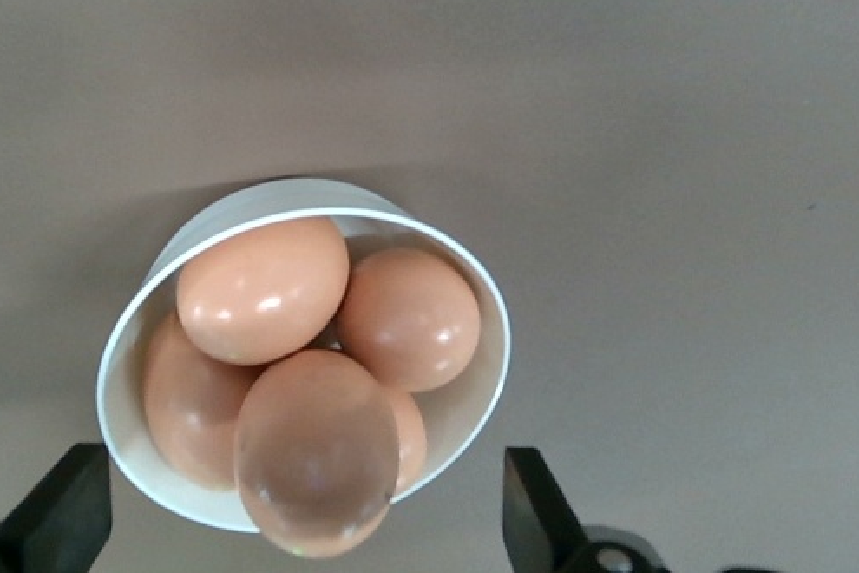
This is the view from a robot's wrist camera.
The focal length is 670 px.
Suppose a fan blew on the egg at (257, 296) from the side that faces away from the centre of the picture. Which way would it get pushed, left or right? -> right
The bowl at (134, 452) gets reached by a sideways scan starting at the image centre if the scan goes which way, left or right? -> left
